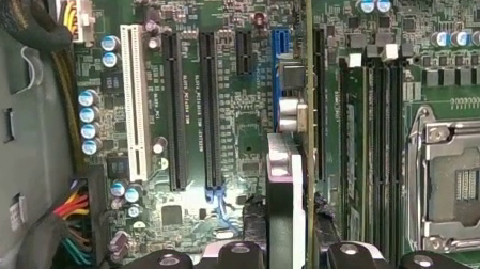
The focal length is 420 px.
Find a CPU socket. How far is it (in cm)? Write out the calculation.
Location: (465, 162)
Edge pixels: (465, 121), (466, 250)
Span in pixels = √((466 - 465)² + (250 - 121)²) = 129 px
Physical span ≈ 8.3 cm
Depth = focal length · physical span / span in pixels = 420 · 8.3 / 129 = 27.0 cm
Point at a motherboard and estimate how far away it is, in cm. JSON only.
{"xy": [436, 49], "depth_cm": 25.2}
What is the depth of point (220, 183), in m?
0.247
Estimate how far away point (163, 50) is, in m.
0.232
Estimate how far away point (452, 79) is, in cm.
24.7
